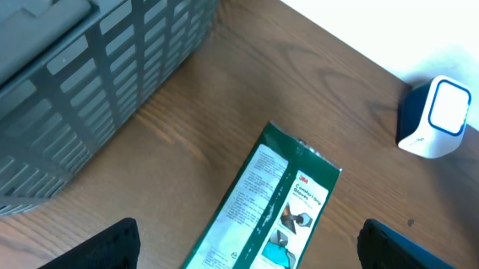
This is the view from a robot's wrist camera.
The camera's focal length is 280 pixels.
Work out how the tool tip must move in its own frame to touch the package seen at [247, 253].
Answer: 0.2 centimetres right, 21.9 centimetres down and 18.0 centimetres forward
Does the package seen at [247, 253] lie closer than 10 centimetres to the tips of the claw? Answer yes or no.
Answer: no
